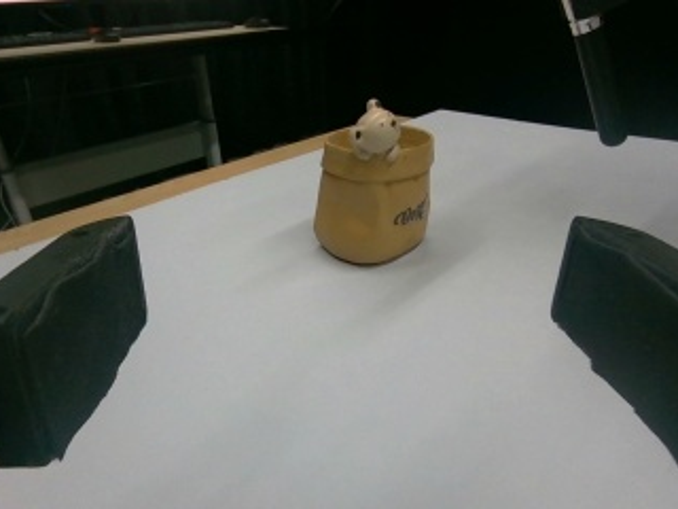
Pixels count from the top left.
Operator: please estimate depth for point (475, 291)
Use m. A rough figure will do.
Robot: 0.29 meters
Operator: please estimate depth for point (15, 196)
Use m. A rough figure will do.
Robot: 1.41 meters
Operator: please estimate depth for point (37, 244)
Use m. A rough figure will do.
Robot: 0.36 meters
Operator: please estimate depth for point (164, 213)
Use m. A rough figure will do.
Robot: 0.41 meters
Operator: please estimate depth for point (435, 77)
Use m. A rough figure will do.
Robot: 1.02 meters
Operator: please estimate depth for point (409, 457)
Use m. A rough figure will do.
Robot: 0.19 meters
